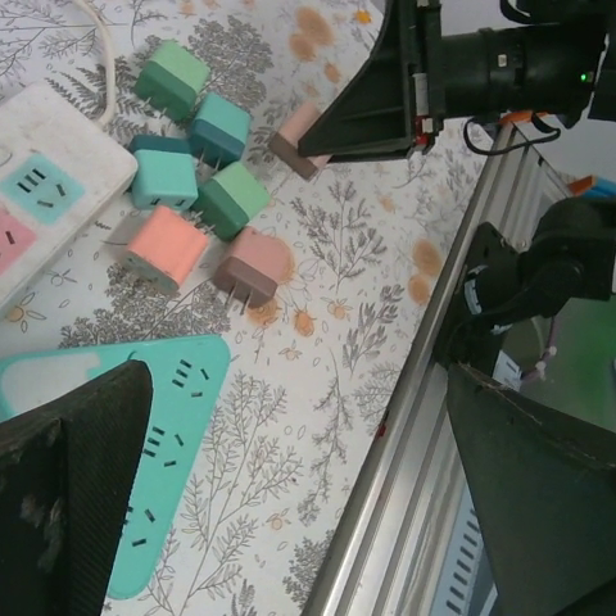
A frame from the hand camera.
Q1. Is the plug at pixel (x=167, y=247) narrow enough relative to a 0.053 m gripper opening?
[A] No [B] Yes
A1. [B] Yes

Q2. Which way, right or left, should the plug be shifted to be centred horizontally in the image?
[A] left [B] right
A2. [B] right

